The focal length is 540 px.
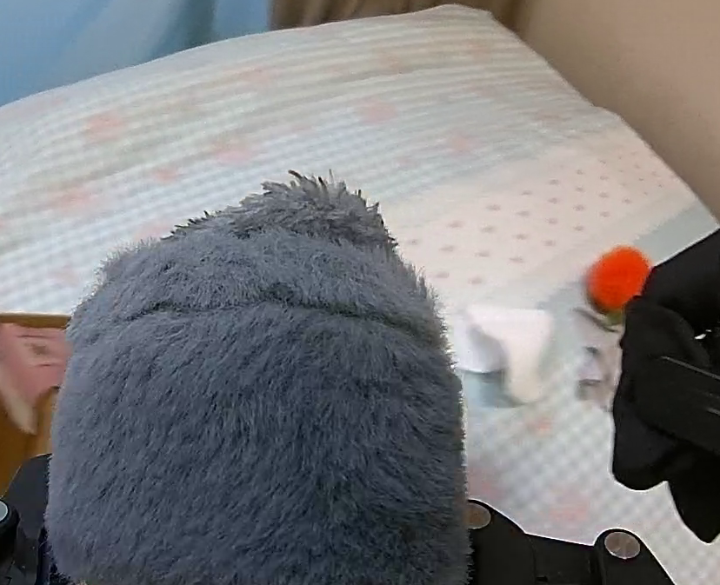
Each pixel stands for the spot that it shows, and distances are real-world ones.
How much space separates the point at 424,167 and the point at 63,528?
2.220ft

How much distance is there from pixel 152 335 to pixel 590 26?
1.138 meters

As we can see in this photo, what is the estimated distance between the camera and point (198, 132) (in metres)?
0.641

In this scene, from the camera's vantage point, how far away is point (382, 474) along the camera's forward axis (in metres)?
0.066

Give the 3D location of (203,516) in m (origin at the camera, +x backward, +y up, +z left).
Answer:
(-0.060, -0.028, 0.018)

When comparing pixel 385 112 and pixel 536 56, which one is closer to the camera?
pixel 385 112

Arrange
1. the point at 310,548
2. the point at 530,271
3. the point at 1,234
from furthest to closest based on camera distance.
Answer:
the point at 530,271 → the point at 1,234 → the point at 310,548

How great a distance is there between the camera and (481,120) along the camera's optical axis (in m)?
0.790

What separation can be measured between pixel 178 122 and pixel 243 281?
2.105ft

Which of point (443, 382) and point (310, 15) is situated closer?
point (443, 382)

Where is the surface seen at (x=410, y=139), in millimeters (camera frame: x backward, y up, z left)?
(-724, 210, -75)

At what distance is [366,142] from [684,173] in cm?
65.3

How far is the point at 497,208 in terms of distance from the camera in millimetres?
682

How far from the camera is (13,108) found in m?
0.590

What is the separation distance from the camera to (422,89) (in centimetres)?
80.2

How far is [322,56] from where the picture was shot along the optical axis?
0.769 meters

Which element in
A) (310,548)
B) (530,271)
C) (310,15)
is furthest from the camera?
(310,15)

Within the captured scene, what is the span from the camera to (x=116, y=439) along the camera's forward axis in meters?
0.063

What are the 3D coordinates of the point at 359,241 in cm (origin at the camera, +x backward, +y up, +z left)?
(-8.5, 0.8, 0.0)

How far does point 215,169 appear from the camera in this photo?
2.039 feet

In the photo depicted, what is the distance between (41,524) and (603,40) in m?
1.149

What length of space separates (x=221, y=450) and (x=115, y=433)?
1.5 centimetres

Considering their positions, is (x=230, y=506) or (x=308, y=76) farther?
(x=308, y=76)
